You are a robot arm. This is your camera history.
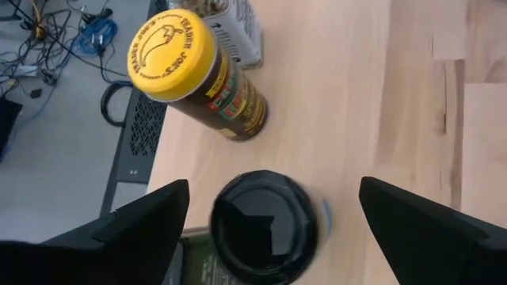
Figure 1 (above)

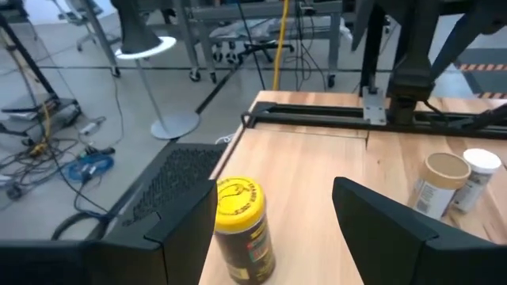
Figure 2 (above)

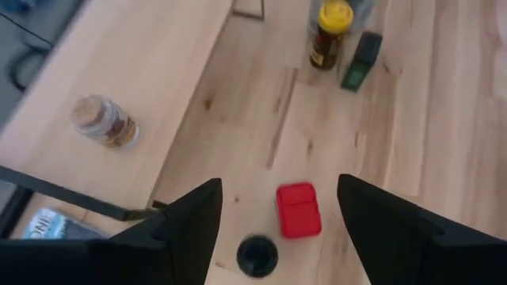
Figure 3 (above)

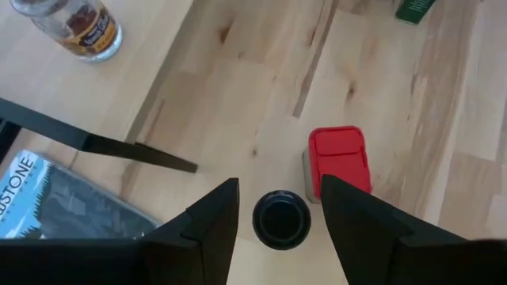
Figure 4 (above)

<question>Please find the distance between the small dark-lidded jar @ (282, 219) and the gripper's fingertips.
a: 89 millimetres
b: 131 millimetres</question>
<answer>a: 89 millimetres</answer>
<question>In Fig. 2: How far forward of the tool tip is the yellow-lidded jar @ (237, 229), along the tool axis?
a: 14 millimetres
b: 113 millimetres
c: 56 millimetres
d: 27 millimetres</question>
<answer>c: 56 millimetres</answer>
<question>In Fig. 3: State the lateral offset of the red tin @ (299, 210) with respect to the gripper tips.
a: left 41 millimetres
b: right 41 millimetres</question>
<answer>b: right 41 millimetres</answer>
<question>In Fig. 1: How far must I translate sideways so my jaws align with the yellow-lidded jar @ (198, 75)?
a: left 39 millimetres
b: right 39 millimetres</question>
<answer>a: left 39 millimetres</answer>
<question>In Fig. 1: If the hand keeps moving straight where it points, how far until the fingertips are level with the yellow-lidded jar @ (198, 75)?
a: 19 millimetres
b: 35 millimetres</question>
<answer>b: 35 millimetres</answer>
